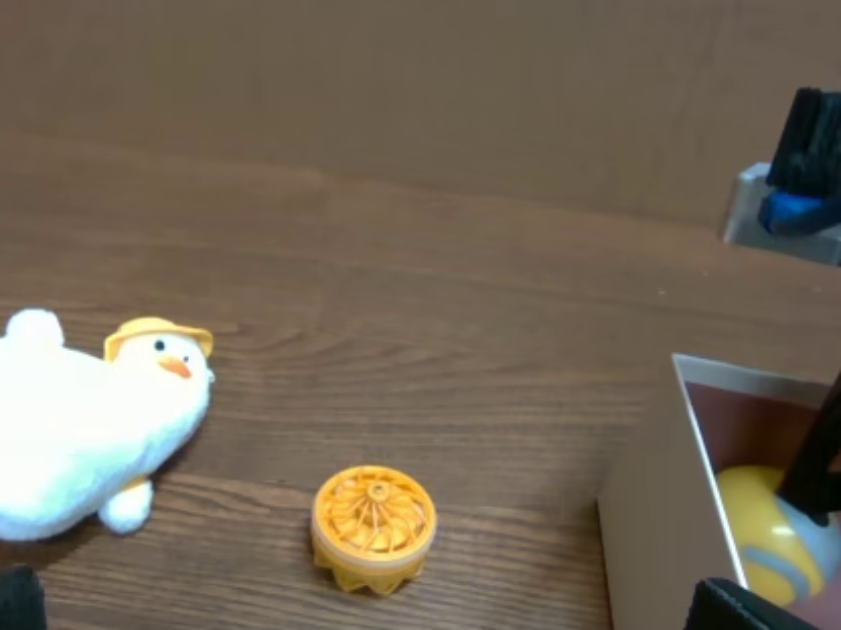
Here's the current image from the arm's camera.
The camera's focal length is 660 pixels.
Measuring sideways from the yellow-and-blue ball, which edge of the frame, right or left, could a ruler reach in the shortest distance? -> Right.
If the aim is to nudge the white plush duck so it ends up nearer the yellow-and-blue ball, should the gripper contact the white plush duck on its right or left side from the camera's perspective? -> Left.
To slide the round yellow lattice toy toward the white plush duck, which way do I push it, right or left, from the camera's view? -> Left.
